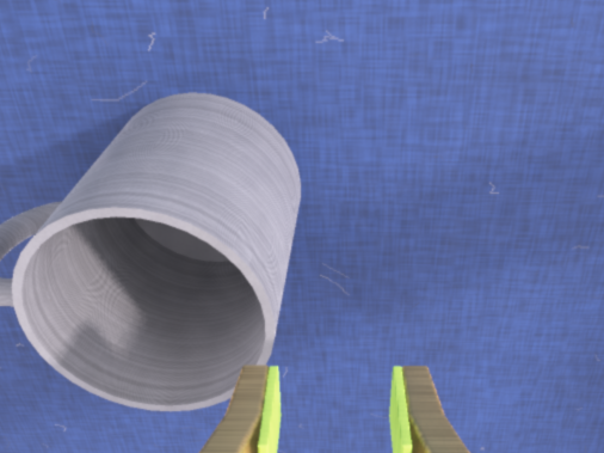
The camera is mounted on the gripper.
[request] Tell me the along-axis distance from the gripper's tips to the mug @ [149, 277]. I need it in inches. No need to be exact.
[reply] I'd say 4 in.
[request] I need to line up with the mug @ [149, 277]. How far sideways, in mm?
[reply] It comes to 82 mm left.
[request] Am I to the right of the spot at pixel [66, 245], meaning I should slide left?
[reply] yes
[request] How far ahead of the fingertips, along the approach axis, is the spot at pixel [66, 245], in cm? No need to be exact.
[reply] About 7 cm along the axis.
